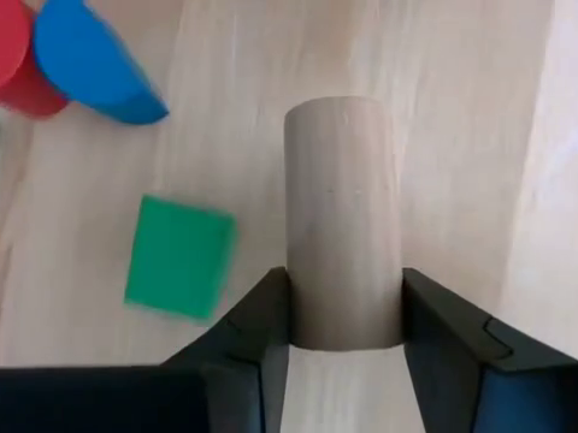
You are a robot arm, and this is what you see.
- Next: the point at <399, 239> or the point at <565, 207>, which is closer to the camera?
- The point at <399, 239>
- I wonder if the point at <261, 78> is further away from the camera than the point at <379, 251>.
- Yes
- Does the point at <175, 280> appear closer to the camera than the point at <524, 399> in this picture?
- No
